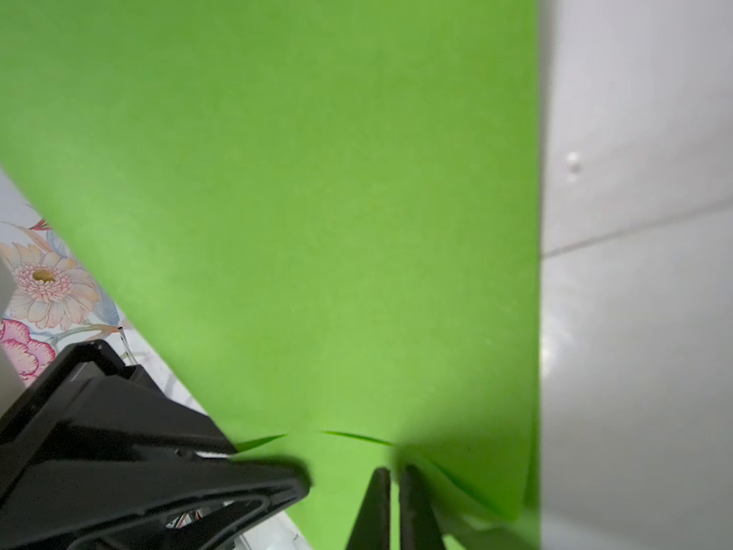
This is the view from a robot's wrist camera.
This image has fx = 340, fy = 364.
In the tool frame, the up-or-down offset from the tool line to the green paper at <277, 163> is 7.9 centimeters up.
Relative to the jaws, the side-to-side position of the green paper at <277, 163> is 1.9 centimeters to the left.
